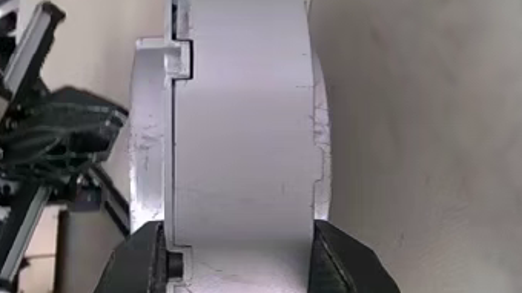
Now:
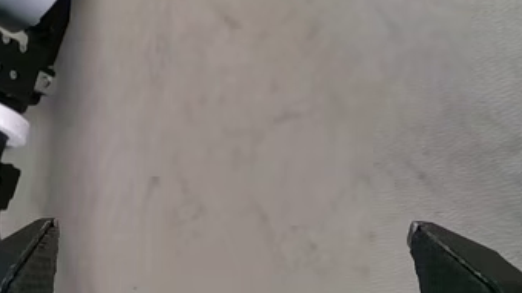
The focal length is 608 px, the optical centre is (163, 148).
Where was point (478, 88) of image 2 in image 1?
out of view
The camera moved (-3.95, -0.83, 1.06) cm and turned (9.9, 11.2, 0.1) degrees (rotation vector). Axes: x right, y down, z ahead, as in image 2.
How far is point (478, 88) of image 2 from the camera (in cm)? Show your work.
In image 1: out of view, so can't triangulate
Depth: about 13.4 cm
